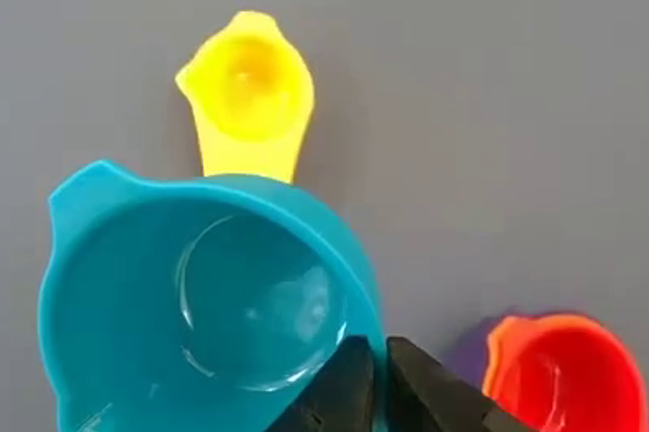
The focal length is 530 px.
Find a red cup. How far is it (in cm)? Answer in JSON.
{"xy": [562, 377], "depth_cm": 24.3}
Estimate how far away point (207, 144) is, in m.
0.236
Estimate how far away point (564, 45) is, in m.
0.295
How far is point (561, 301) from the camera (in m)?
0.284
